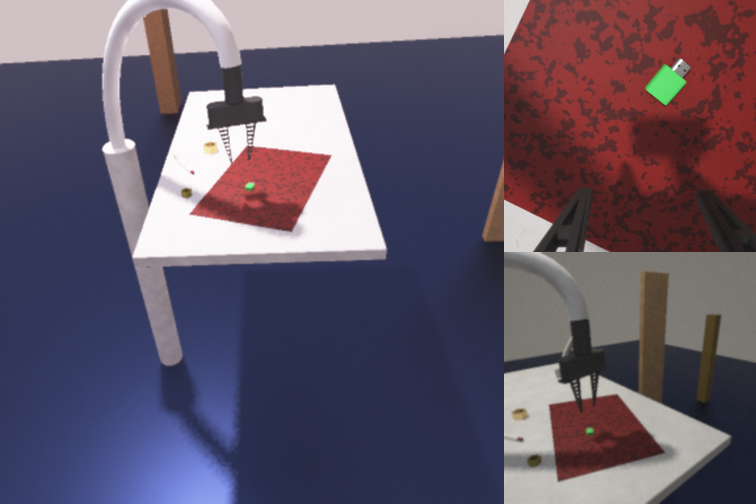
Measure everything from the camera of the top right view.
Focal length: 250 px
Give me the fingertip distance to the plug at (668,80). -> 8.7cm
